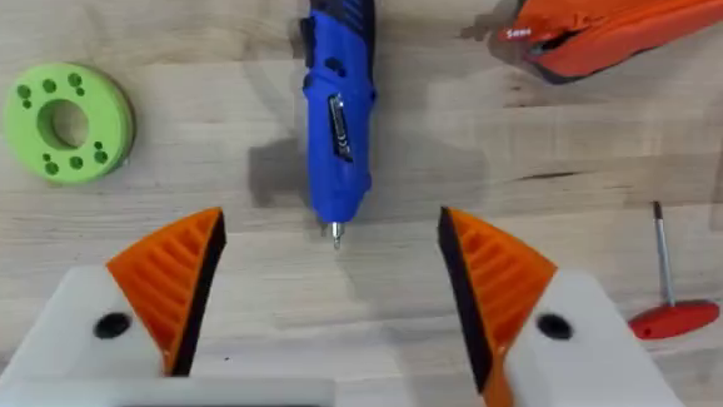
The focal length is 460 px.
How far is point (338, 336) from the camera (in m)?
0.408
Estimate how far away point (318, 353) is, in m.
0.410
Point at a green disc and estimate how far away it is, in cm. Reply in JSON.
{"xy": [54, 84], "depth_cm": 33.8}
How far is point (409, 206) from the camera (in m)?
0.386
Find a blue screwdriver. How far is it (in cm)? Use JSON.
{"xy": [338, 29], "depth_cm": 31.7}
